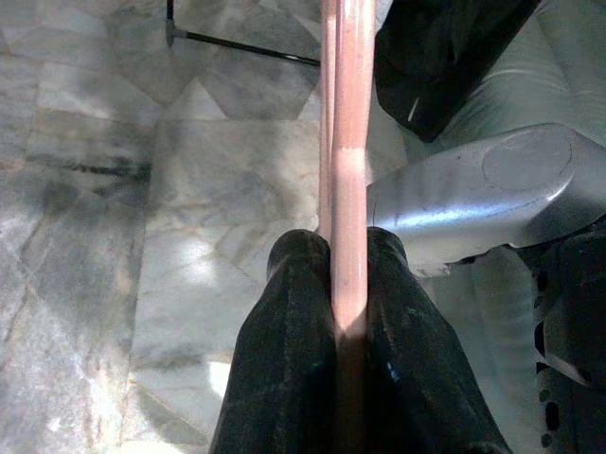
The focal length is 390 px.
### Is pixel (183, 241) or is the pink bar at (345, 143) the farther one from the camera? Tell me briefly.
I think pixel (183, 241).

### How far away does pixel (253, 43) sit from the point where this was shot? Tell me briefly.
Maybe 1164 mm.

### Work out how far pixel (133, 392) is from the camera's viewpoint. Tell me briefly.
The depth is 686 mm.

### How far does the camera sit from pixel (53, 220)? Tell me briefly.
Depth: 779 mm.

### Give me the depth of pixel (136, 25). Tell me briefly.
I'd estimate 1073 mm.

